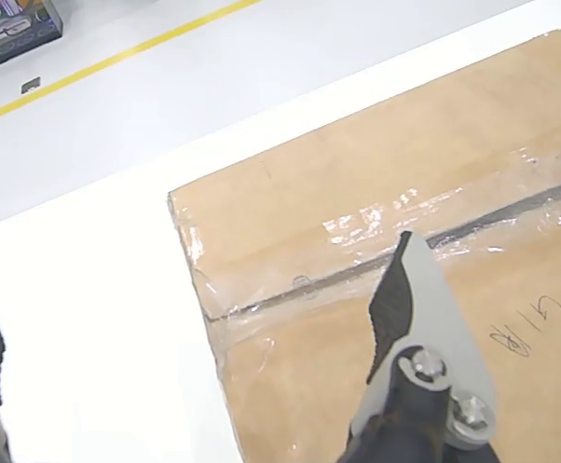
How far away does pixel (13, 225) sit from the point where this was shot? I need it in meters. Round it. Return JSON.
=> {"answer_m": 0.58}
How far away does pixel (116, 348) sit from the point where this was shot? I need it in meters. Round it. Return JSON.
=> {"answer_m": 0.43}
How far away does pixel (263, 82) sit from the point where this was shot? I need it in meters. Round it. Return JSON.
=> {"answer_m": 1.72}
